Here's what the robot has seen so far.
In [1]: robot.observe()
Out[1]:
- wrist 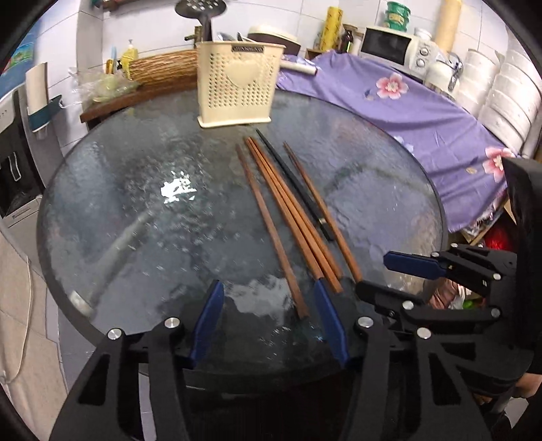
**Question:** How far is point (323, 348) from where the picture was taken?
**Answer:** About 12.6 cm

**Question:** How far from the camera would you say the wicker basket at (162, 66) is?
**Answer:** About 52.3 cm

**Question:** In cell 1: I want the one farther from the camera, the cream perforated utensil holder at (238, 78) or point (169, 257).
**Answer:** The cream perforated utensil holder at (238, 78)

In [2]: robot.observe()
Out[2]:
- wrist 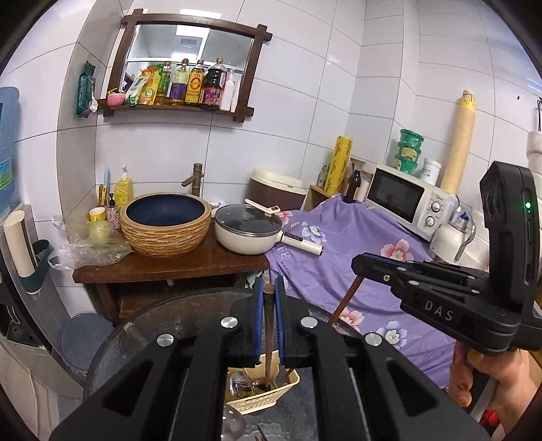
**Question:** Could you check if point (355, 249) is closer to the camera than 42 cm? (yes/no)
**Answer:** No

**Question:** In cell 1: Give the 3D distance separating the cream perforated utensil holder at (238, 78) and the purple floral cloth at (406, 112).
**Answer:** About 74.8 cm

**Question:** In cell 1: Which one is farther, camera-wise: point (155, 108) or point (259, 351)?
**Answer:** Point (155, 108)

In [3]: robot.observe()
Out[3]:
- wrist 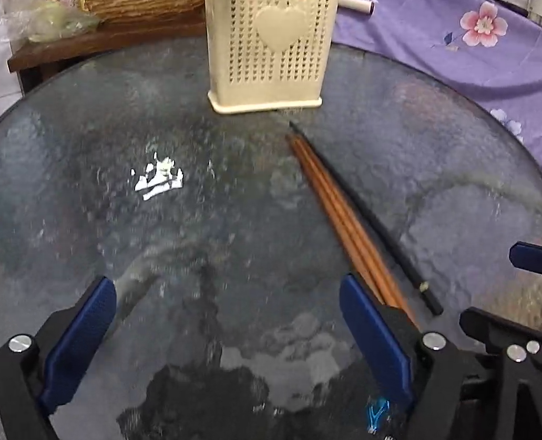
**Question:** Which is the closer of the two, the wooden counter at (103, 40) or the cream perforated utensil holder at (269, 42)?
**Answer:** The cream perforated utensil holder

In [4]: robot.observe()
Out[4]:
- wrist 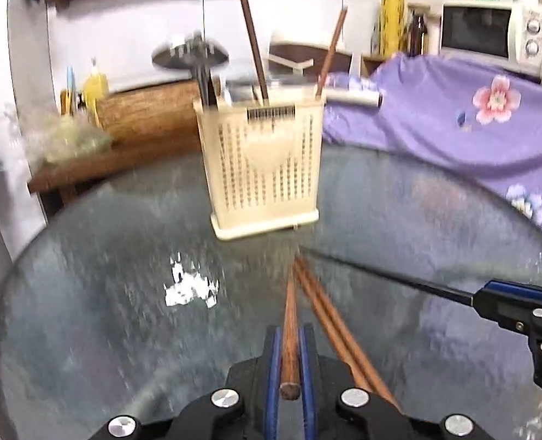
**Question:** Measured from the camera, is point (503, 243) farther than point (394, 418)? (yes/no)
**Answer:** Yes

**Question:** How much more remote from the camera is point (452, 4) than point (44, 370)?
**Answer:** About 69.1 cm

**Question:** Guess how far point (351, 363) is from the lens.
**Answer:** About 23.1 cm

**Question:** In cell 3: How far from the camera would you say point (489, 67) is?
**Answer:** About 65.7 cm

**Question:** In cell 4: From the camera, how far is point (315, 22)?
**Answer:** About 125.0 cm

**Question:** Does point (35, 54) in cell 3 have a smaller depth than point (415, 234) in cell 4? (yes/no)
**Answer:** No

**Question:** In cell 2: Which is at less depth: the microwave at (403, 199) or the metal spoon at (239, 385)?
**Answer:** The metal spoon

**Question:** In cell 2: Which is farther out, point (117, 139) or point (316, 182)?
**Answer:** Point (316, 182)

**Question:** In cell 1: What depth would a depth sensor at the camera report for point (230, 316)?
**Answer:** About 13.6 cm

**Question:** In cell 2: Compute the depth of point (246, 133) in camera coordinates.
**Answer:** About 102.4 cm

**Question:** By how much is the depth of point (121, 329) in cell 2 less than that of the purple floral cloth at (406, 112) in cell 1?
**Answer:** 22.0 cm

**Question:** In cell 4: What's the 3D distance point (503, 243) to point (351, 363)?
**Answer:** About 29.6 cm

